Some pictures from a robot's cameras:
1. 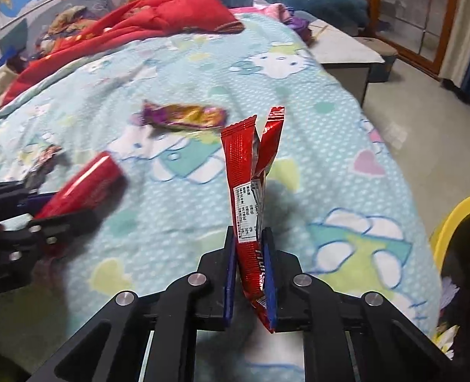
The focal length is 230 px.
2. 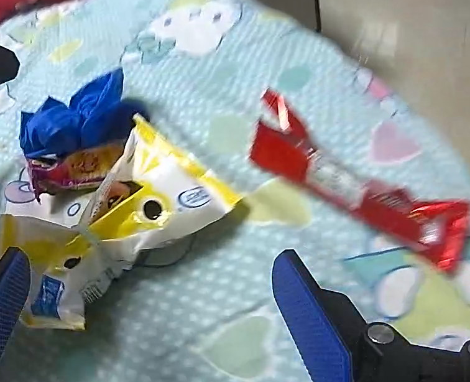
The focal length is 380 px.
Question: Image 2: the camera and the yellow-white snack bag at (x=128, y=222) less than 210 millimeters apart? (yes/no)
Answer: Yes

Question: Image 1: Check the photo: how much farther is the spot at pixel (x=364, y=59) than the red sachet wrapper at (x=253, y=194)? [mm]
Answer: 458 millimeters

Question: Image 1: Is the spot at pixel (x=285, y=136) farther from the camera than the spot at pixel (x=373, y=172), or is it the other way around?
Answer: The spot at pixel (x=285, y=136)

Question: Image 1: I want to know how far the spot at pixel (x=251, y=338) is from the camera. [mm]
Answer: 95 millimeters

